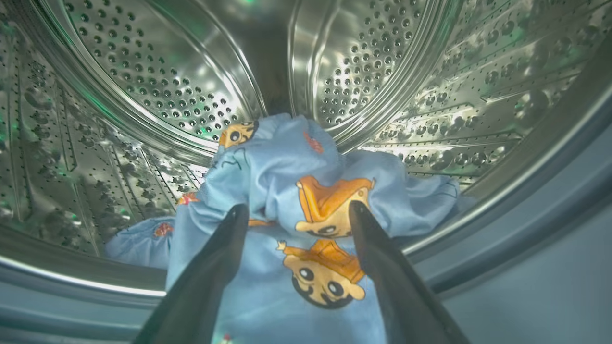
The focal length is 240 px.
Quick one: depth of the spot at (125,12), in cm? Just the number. 27.8
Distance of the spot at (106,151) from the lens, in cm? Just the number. 28.9
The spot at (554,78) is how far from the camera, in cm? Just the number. 19.2
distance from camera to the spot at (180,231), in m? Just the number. 0.138
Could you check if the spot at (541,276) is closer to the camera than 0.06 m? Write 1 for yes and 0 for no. 0
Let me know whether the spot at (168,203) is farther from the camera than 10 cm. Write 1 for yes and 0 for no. 1
